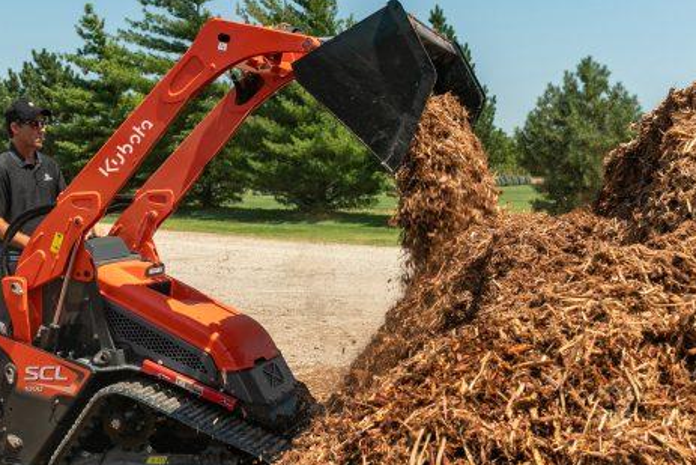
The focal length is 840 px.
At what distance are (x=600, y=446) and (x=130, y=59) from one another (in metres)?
32.2

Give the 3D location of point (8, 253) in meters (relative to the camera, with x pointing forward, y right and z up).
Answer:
(5.12, -2.11, -0.13)

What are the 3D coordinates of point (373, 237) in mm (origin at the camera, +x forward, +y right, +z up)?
(22301, 666, -115)

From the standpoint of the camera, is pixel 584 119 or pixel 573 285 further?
pixel 584 119

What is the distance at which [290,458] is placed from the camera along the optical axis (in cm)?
364

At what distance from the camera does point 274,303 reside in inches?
440

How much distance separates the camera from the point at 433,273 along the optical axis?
5205mm

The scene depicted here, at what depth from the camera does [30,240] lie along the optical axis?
4.86m

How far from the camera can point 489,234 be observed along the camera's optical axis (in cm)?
492

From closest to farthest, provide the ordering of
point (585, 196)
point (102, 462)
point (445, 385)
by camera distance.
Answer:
point (445, 385) → point (102, 462) → point (585, 196)

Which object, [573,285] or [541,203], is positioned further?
[541,203]

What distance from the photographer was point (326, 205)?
3122cm

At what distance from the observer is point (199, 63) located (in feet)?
15.3

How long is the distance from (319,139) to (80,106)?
418 inches

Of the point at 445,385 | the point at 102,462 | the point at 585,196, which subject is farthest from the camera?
the point at 585,196

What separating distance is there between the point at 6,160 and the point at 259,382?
2.26 m

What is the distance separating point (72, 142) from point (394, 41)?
31.9 m

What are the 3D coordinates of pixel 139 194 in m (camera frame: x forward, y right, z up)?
(5.11, -1.29, 0.23)

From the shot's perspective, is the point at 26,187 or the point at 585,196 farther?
the point at 585,196

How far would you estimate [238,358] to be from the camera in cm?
474

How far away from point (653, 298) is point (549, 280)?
1.74 ft

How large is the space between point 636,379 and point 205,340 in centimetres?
242

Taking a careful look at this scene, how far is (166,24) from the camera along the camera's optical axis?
107 ft
